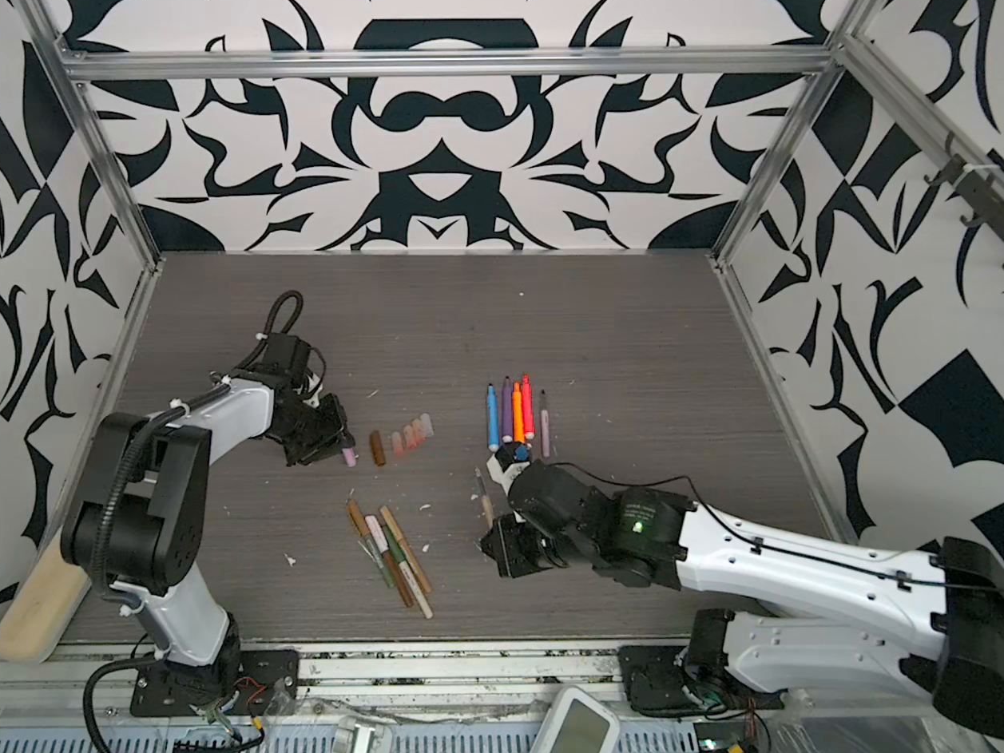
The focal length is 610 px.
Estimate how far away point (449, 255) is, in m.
1.247
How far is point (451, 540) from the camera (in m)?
0.866
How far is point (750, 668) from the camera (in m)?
0.610
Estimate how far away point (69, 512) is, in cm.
48.3
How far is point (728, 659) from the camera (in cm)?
62.9
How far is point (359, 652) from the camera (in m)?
0.783
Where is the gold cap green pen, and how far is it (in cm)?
(356, 517), 88.4 cm
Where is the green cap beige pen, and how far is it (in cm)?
(409, 574), 83.0 cm
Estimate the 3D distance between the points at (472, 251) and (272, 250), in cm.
41.8
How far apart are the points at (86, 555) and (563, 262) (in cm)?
100.1
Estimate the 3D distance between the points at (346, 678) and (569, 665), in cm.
28.3
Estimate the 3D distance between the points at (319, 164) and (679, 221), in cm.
72.6
